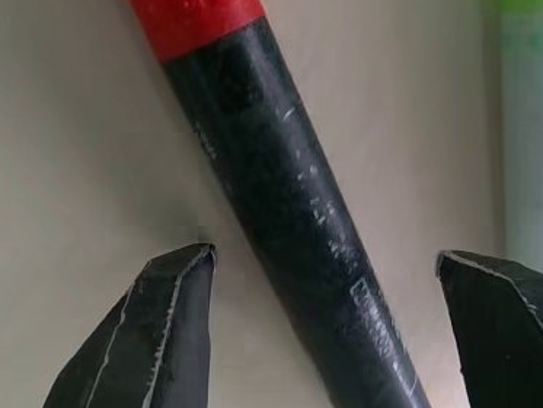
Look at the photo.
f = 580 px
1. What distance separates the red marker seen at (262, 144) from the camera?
3 inches
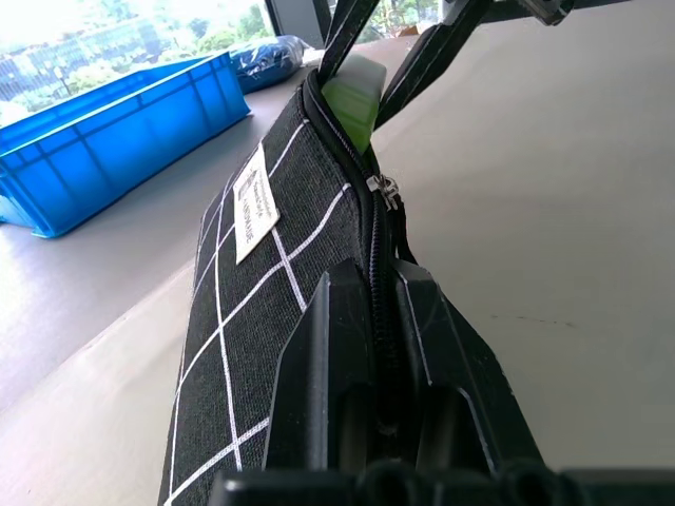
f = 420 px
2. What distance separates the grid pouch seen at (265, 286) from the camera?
5 inches
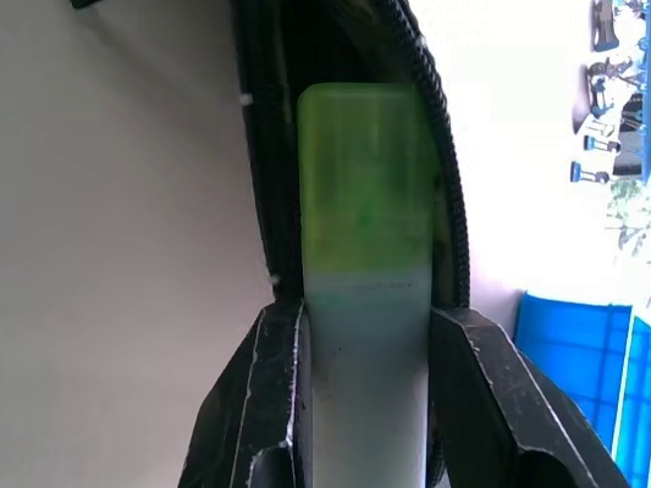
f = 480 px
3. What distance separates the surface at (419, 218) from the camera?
4 inches
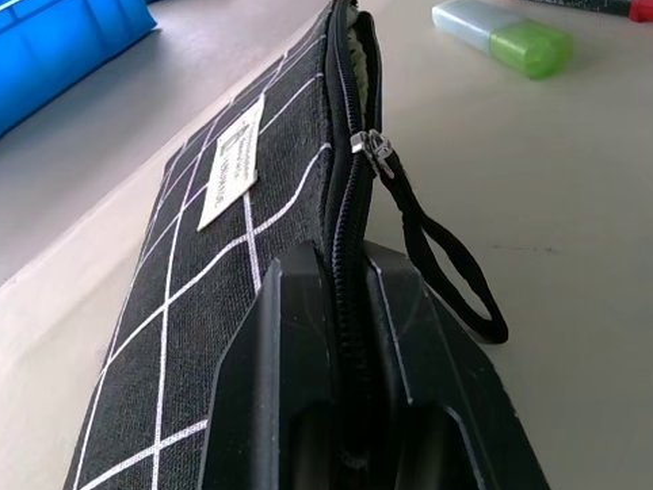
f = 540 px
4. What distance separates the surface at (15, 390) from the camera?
7 inches
